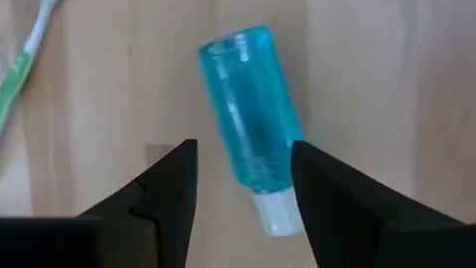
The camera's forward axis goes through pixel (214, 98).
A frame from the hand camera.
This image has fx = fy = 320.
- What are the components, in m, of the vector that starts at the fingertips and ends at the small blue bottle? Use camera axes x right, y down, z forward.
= (0.008, -0.007, 0.022)
